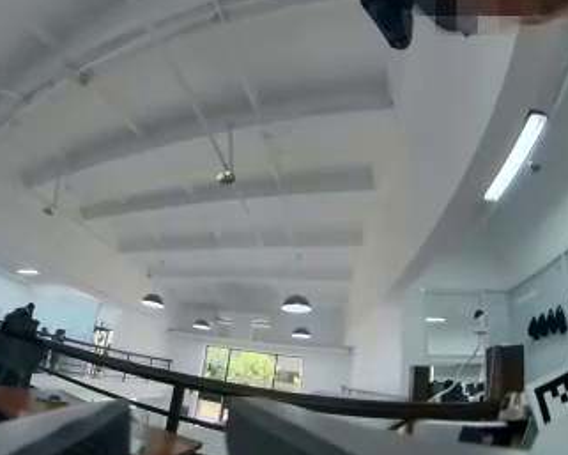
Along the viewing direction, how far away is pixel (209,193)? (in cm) 429.3 cm.
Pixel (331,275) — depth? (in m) 6.234 m.
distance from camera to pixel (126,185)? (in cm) 399.6 cm.
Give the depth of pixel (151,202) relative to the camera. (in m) 4.343 m.
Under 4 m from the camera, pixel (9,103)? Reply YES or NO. YES.
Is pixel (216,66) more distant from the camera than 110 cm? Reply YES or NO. YES.
